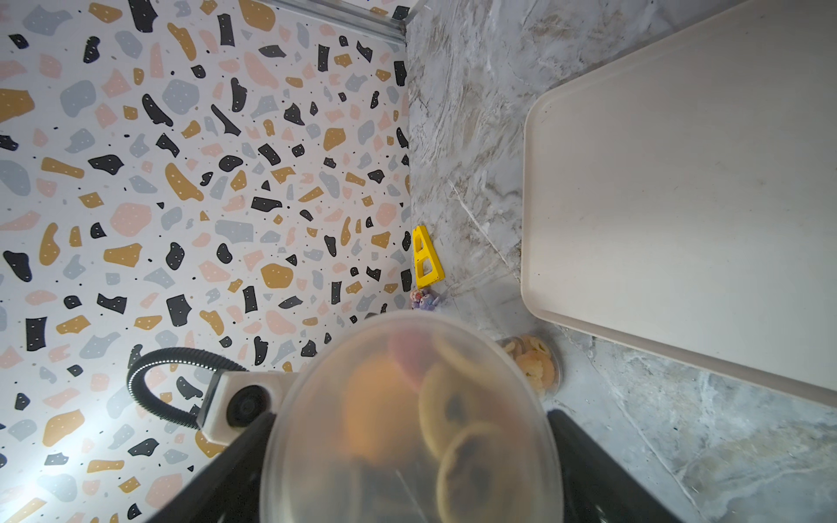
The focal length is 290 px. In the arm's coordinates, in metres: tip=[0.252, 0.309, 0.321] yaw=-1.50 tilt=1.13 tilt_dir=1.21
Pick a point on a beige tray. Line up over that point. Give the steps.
Beige tray: pixel (679, 180)
Where the gripper would land: (748, 317)
Error right in the image: about -0.047 m
Error up in the image: about 0.107 m
Image right, in the arm's axes = (cos(yaw), sin(yaw)) = (cos(-1.50), sin(-1.50)) = (0.071, -0.997)
Image up, in the arm's axes = (-sin(yaw), cos(yaw)) = (0.997, 0.071)
Move = error right * image right + error up * image up = -0.047 * (0.071, -0.997) + 0.107 * (0.997, 0.071) = (0.103, 0.054) m
New position = tip + move = (0.252, 0.309) + (0.103, 0.054) = (0.355, 0.363) m
Distance to move = sqrt(0.103^2 + 0.054^2) = 0.116 m
Already lined up (within 0.02 m)? 0.116 >= 0.02, so no
